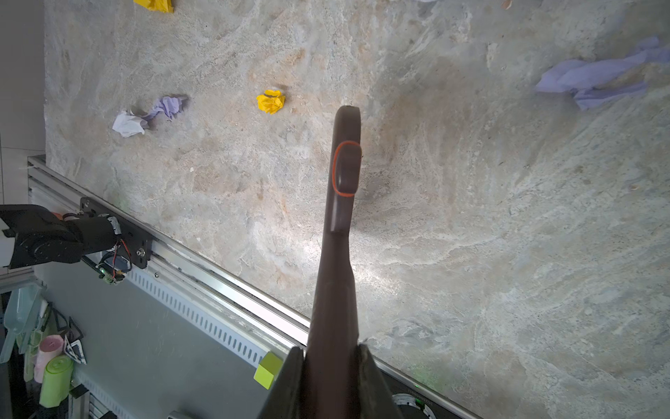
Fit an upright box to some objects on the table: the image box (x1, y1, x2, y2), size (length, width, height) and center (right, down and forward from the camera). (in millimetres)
- yellow crumpled paper: [257, 90, 285, 114]; [39, 28, 18]; [-84, -132, 321] mm

